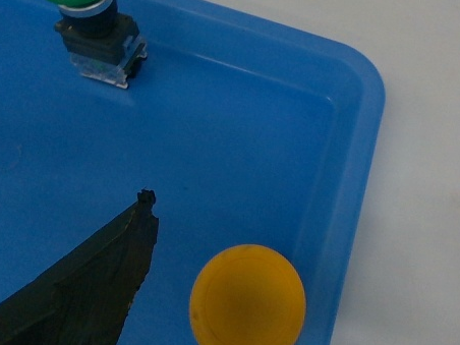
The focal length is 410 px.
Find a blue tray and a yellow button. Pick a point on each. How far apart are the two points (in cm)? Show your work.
Blue tray: pixel (248, 117), depth ~ 25.3 cm
Yellow button: pixel (248, 298), depth ~ 13.0 cm
Difference in the image plane ~ 6.1 cm
Depth difference = 25.3 - 13.0 = 12.3 cm
Distance = sqrt(difference in the image plane**2 + depth difference**2) = sqrt(6.1**2 + 12.3**2) = 13.7 cm
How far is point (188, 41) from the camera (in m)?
0.268
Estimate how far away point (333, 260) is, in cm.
18.6
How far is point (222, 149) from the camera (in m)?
0.240
